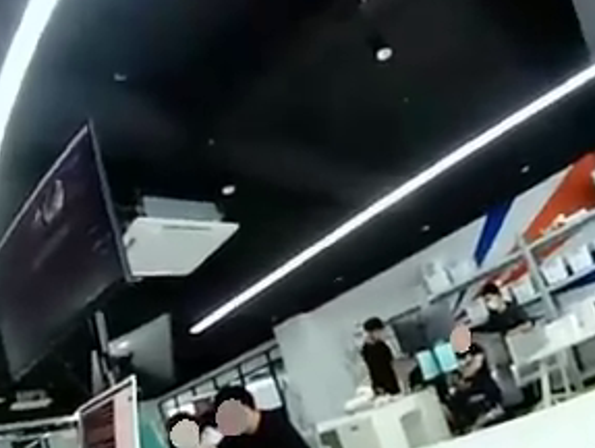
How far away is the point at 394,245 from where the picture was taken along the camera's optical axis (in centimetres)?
526.9

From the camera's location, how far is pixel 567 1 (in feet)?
8.478

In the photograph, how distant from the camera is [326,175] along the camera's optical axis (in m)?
3.932

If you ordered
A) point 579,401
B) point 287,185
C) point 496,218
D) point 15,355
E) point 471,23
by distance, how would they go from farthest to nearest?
1. point 496,218
2. point 287,185
3. point 471,23
4. point 15,355
5. point 579,401

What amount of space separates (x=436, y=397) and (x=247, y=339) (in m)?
2.622

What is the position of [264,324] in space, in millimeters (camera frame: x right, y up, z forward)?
(-438, -1294, 5559)

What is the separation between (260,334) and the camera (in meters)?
5.651

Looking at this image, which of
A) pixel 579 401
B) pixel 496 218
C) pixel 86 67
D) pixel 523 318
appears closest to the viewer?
pixel 579 401

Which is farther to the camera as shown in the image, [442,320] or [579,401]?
[442,320]

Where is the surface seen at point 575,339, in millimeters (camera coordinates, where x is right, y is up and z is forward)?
(1931, -756, 2525)

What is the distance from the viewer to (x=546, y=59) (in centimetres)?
317.2

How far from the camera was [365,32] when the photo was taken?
105.07 inches

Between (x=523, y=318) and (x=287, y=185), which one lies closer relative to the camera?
(x=287, y=185)

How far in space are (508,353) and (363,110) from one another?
2944 mm

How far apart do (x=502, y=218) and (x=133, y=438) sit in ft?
16.556

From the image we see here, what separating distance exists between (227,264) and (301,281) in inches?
41.29

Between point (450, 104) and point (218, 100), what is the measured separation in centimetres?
194.6

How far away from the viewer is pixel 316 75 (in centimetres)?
290.4

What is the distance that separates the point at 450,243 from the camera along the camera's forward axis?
5.190 meters

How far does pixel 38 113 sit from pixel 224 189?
67.75 inches

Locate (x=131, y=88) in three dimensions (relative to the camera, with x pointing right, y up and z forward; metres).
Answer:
(-1.044, 0.873, 2.534)

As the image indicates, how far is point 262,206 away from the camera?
13.260 feet

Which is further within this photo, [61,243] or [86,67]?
[86,67]
